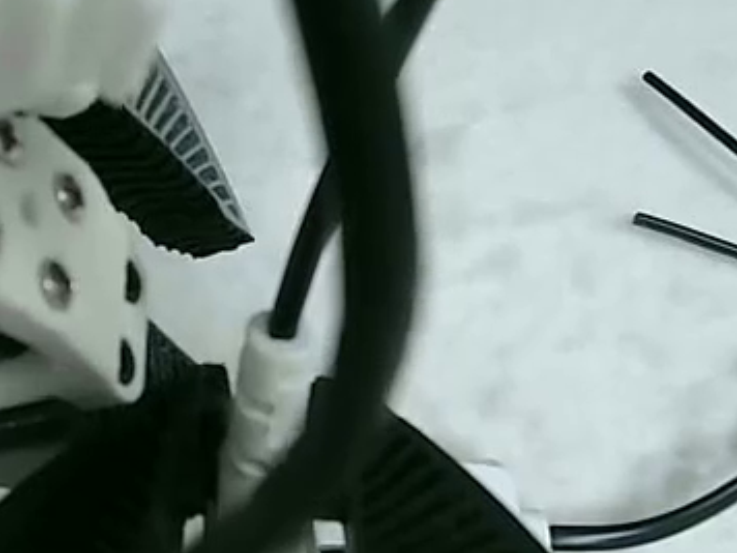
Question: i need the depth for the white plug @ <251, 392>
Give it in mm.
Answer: 118

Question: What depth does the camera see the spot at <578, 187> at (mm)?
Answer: 276

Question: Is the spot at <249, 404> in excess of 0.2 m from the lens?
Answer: No

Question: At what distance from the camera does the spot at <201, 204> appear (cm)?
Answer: 14.2

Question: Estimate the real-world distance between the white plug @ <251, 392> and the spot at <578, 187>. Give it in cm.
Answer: 17.9

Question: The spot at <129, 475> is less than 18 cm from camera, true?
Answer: Yes

